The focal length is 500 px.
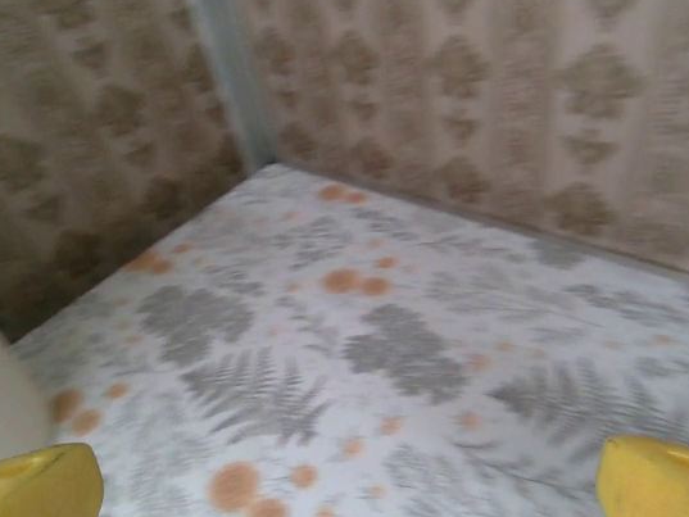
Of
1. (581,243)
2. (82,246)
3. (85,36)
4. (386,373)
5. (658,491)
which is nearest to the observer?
(658,491)

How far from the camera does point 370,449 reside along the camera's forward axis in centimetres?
39.0

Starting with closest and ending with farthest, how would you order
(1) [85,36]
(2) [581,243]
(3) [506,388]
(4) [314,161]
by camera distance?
(3) [506,388], (2) [581,243], (1) [85,36], (4) [314,161]

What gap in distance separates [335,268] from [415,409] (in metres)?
0.20

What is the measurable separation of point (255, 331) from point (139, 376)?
124 mm

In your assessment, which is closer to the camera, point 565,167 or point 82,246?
point 565,167

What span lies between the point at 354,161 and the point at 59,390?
0.47 metres

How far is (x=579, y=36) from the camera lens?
0.43m

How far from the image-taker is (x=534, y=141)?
51.9cm

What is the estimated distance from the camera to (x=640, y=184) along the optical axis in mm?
471

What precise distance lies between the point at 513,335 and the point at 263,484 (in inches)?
9.82

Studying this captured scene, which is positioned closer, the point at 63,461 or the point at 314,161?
the point at 63,461

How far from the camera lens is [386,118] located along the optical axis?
2.079 ft

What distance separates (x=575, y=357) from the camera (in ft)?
1.38

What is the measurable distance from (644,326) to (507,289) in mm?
122

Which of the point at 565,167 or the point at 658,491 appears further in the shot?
the point at 565,167

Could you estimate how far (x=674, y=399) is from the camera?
37.5 cm

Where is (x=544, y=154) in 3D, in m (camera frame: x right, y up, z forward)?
(0.207, 0.107, 0.520)

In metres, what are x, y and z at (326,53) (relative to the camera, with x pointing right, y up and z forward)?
(-0.023, 0.258, 0.635)

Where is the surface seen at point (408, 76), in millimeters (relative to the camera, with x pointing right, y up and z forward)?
(73, 207, 575)

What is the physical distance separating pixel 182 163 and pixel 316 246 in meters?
0.28

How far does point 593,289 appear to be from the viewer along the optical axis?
0.47 meters

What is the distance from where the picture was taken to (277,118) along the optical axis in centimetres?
78.0
